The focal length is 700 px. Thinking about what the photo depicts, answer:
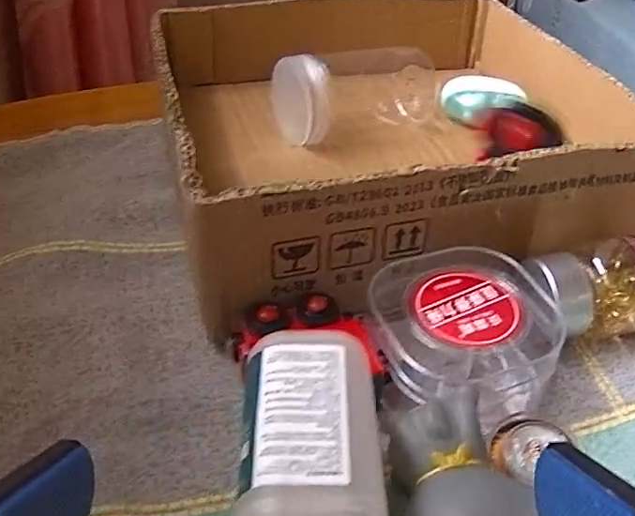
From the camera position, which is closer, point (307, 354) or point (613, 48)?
point (307, 354)

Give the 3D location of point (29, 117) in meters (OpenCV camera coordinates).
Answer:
(-0.209, -0.104, 0.474)

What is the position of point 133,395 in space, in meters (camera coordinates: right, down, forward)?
(-0.076, 0.056, 0.278)

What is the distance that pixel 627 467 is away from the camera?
25.9 cm

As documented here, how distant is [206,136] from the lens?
418 millimetres

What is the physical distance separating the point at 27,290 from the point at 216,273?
111 millimetres

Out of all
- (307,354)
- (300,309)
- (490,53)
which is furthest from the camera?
(490,53)

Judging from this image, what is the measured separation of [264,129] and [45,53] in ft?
1.399

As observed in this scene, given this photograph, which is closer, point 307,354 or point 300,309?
point 307,354

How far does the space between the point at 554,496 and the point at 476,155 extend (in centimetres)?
30.9

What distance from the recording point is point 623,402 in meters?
0.286

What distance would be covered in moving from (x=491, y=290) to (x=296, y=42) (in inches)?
10.80

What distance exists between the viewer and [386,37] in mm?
500

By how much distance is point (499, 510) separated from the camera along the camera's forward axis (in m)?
0.200

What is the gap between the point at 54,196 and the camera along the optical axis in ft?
1.254

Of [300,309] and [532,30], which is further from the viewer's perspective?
[532,30]

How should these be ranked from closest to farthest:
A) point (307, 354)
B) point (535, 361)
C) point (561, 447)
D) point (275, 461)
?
point (561, 447) → point (275, 461) → point (307, 354) → point (535, 361)

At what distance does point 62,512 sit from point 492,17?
18.73 inches

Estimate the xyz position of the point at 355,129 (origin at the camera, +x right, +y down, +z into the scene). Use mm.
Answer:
(23, -79, 426)

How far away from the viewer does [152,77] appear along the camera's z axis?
34.48 inches

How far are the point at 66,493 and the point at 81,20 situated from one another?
0.708m

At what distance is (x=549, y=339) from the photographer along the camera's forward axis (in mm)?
264

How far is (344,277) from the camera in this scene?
29.8cm
